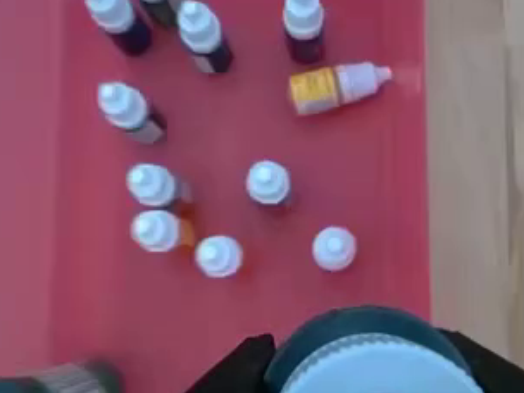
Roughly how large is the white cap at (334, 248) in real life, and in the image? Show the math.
Real size ≈ 1.7 cm
Edge pixels: (334, 226), (334, 269)
Size in the image = 269 - 226 = 43 px
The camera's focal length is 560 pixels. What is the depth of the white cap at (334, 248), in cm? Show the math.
Distance from the camera = focal length × real size / size in the image = 560 × 1.7 / 43 = 22.1 cm
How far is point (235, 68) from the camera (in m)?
0.27
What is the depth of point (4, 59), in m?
0.28
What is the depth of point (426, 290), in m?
0.26
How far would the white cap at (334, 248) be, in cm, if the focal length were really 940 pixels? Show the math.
Distance from the camera = focal length × real size / size in the image = 940 × 1.7 / 43 = 37.2 cm
